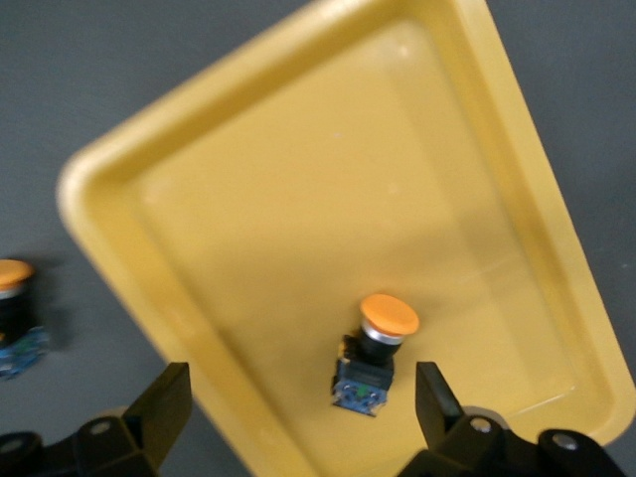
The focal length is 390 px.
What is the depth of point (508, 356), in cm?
27.5
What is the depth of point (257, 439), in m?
0.279
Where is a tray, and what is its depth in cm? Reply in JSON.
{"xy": [298, 199], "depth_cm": 24.9}
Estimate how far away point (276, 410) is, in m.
0.298
